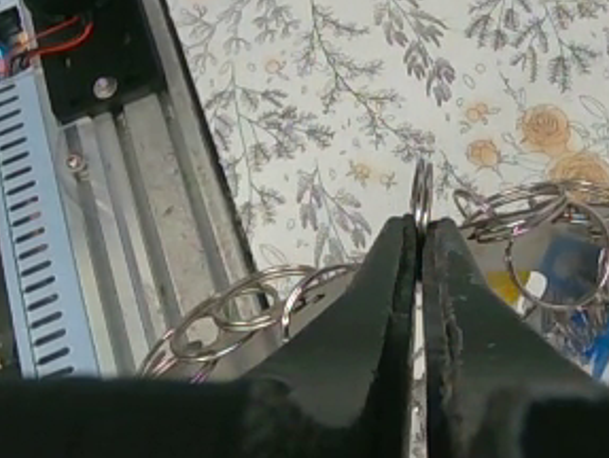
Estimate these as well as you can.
farther one between point (117,346) and point (582,306):
point (117,346)
farther one between point (601,363) and point (71,215):
point (71,215)
distance from camera to point (204,283):
472 mm
3D distance between point (117,346) and point (601,363):
252 mm
